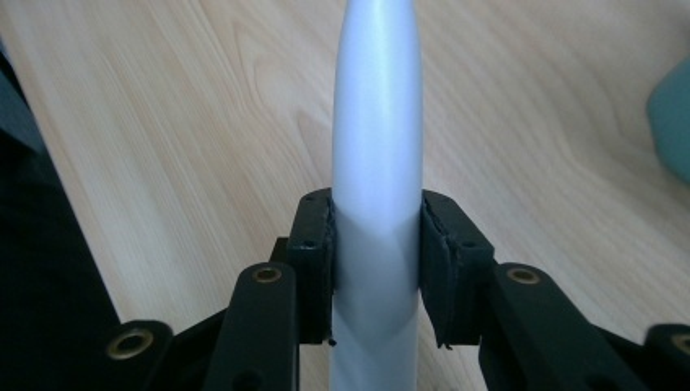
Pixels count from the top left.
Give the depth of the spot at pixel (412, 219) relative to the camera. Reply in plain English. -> It's about 90 mm away.
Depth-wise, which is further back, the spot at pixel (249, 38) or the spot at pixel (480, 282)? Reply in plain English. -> The spot at pixel (249, 38), it's more distant.
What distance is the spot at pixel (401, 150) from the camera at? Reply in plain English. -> The spot at pixel (401, 150) sits about 87 mm away.
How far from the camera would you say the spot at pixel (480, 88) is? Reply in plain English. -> It's roughly 181 mm from the lens.
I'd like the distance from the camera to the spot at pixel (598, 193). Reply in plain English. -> I'd estimate 163 mm.
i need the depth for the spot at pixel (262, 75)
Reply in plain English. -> The camera is 197 mm from the spot at pixel (262, 75).
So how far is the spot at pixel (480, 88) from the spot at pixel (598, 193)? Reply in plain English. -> About 74 mm, straight-line.
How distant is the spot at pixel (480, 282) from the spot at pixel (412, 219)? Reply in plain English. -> Around 24 mm, point to point.
